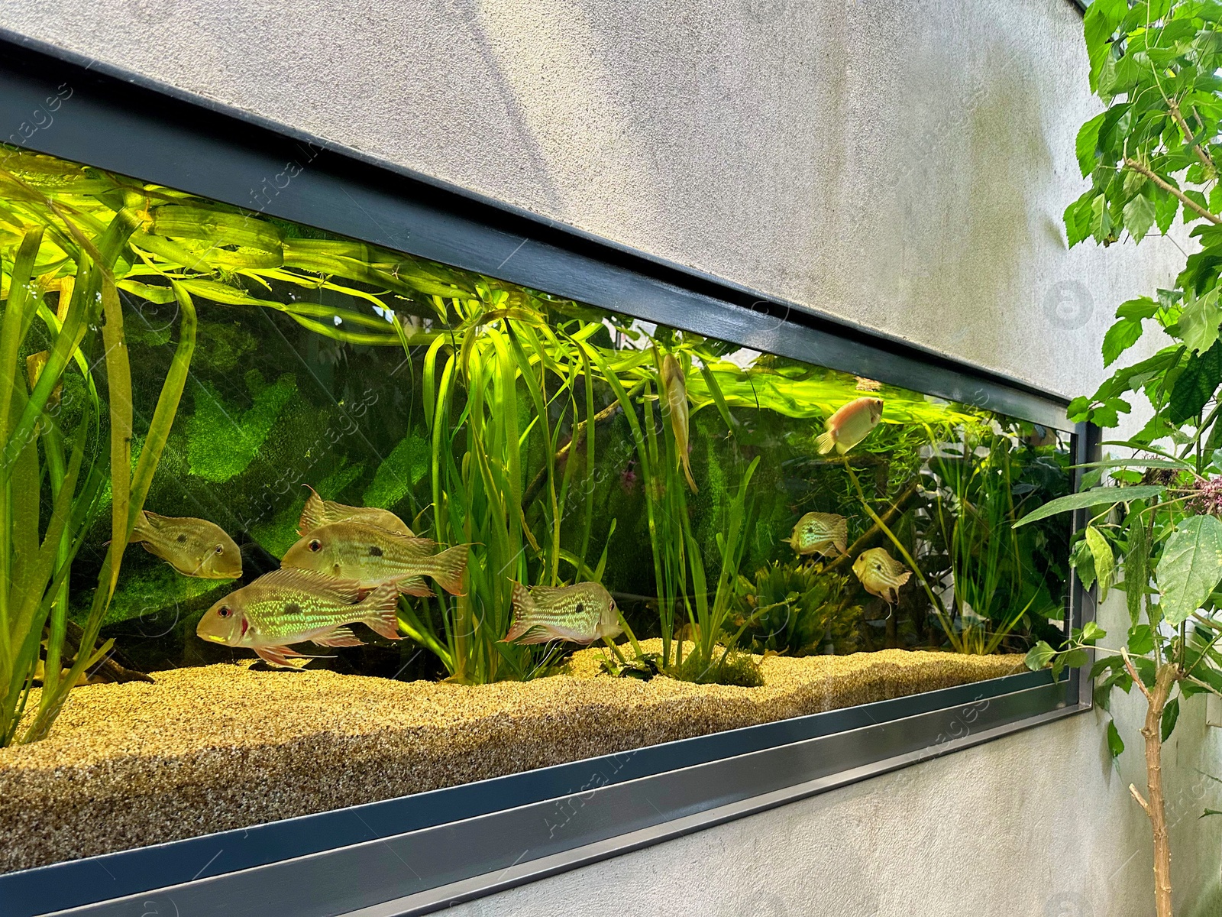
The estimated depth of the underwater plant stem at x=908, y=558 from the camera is 205 cm.
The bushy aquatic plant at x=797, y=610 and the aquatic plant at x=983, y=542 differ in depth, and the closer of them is the bushy aquatic plant.
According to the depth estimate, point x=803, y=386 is 179 cm from the camera.
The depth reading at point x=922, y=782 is 200 cm.
